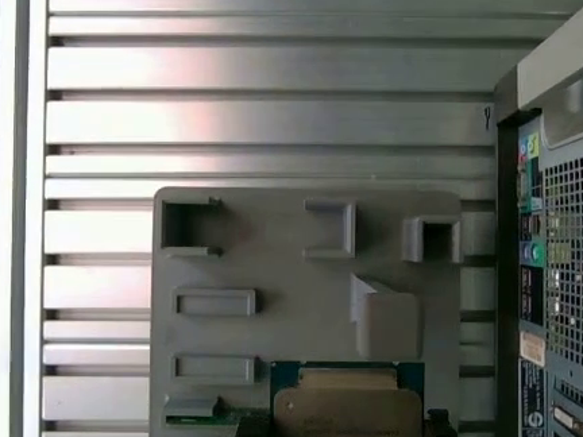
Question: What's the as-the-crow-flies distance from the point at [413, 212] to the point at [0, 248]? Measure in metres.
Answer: 0.299 m

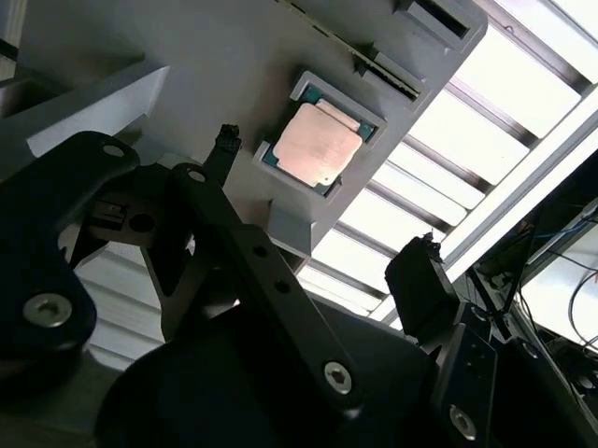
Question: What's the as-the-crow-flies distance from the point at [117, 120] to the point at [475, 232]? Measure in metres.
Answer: 0.250 m

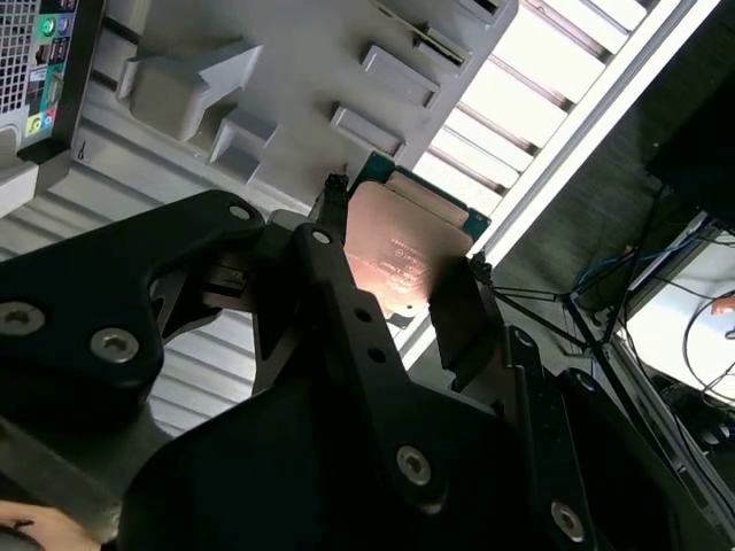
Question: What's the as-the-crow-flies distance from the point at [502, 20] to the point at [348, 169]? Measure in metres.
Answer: 0.151 m

